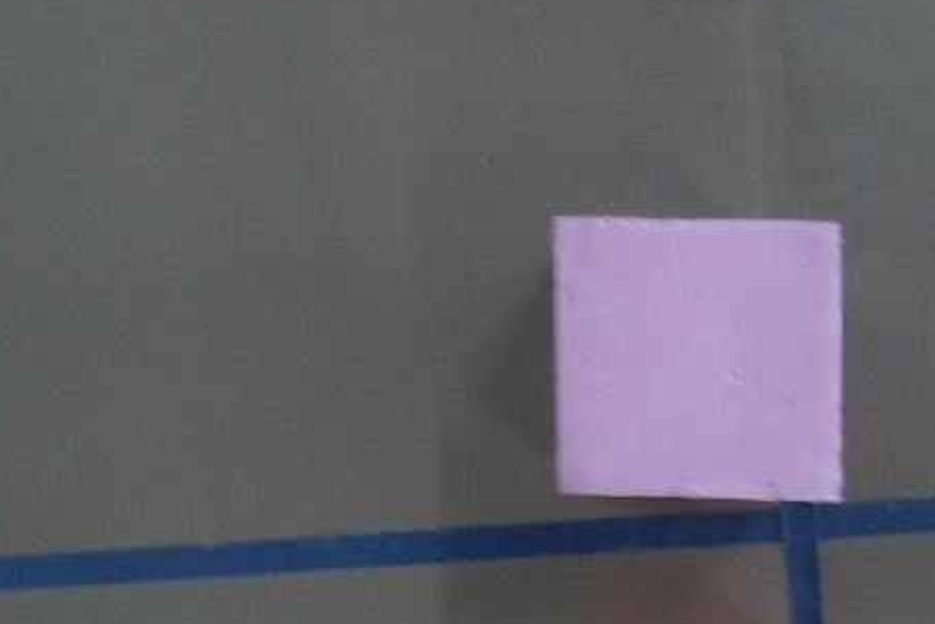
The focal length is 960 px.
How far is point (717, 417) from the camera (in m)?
0.212
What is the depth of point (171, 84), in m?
0.267
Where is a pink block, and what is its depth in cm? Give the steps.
Pixel: (697, 327)
Opposite edges: (557, 359), (840, 359)
Apparent size = 840 - 557 = 283 px
Real size: about 6.2 cm
Distance = focal length * real size / apparent size = 960 * 6.2 / 283 = 21.0 cm
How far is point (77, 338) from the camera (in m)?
0.270
